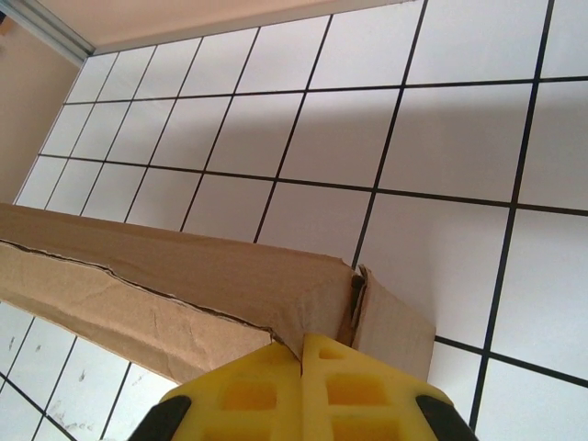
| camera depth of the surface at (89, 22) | 0.617 m |
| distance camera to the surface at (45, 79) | 0.655 m |
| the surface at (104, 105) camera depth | 0.566 m |
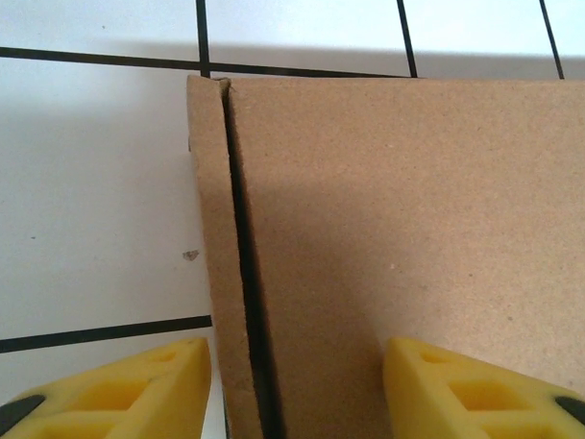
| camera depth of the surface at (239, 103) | 0.103 m |
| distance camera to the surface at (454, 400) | 0.064 m |
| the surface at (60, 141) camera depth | 0.132 m |
